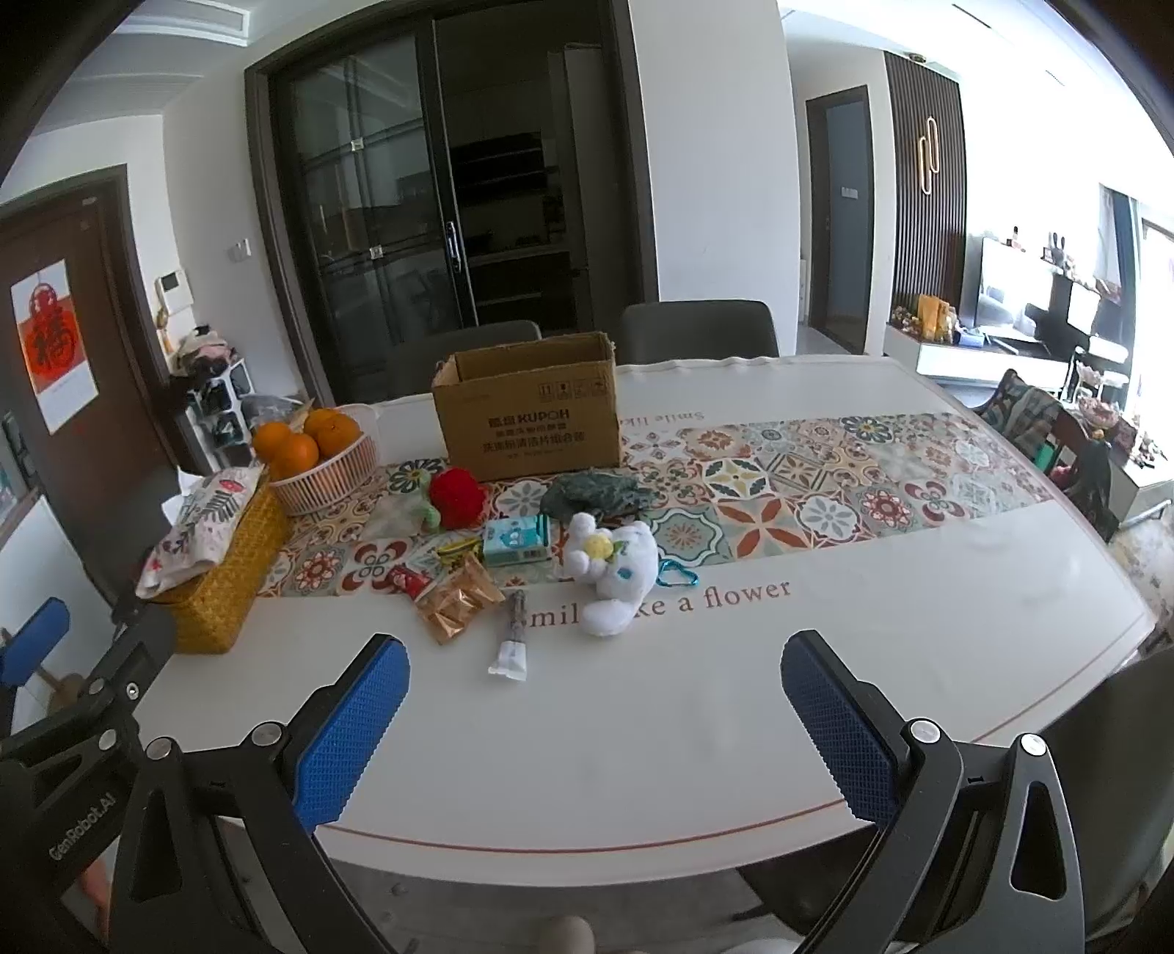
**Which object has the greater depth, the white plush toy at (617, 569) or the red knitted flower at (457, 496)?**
the red knitted flower

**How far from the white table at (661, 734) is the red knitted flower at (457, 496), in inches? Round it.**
around 14 in

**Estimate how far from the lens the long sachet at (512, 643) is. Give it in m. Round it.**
around 0.39 m

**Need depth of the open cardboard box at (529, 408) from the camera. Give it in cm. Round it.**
around 56 cm

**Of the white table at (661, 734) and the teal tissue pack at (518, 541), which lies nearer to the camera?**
the white table

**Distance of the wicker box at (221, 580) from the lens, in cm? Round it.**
around 41 cm

